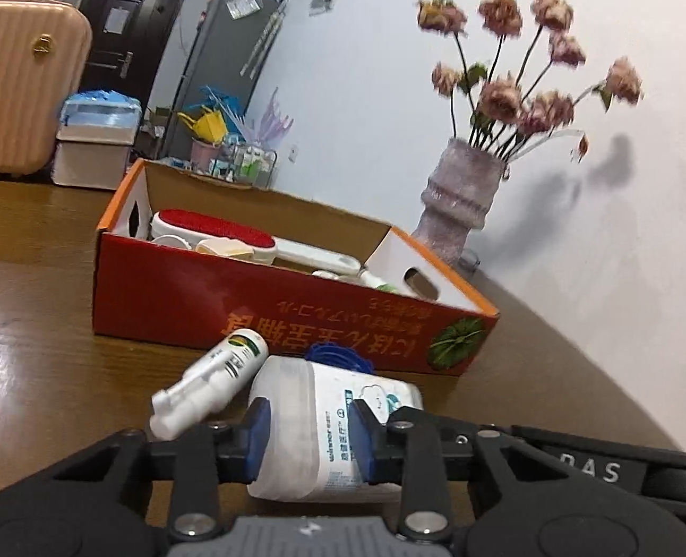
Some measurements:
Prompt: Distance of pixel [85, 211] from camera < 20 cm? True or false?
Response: False

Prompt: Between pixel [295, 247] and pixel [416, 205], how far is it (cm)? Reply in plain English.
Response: Pixel [416, 205] and pixel [295, 247] sit about 80.7 cm from each other.

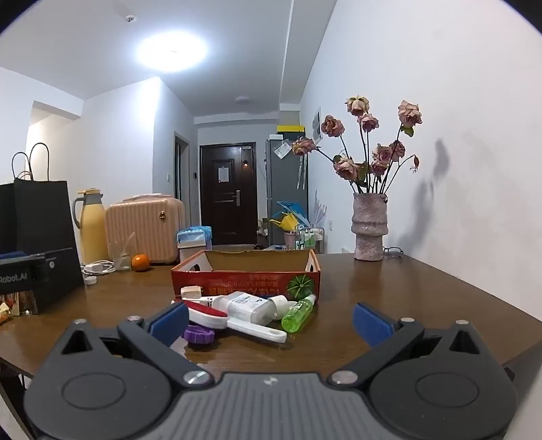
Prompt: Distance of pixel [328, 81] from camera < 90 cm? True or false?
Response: False

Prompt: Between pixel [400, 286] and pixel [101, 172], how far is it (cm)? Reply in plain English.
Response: Pixel [101, 172] and pixel [400, 286] sit about 352.4 cm from each other.

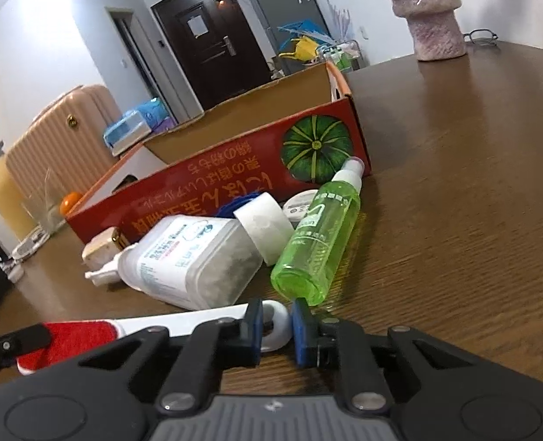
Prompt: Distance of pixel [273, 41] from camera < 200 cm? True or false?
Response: False

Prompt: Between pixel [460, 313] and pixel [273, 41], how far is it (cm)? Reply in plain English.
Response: Pixel [273, 41] and pixel [460, 313] sit about 311.9 cm from each other.

